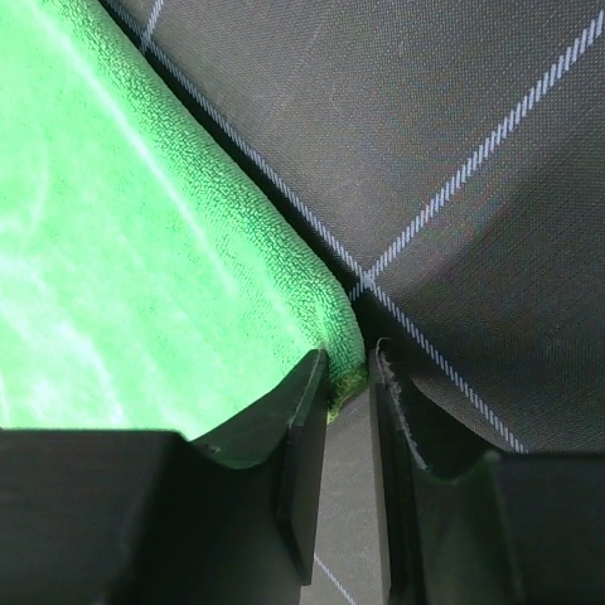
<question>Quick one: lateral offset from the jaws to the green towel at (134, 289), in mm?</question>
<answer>left: 85 mm</answer>
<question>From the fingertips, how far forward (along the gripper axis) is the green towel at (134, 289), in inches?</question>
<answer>1.8 in</answer>
